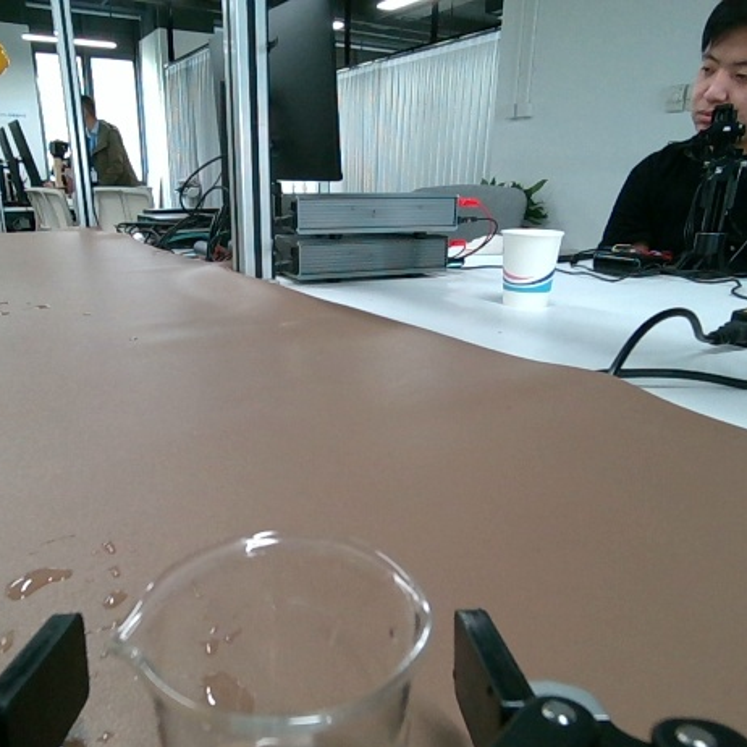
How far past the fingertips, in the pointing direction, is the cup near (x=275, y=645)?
0.7 in
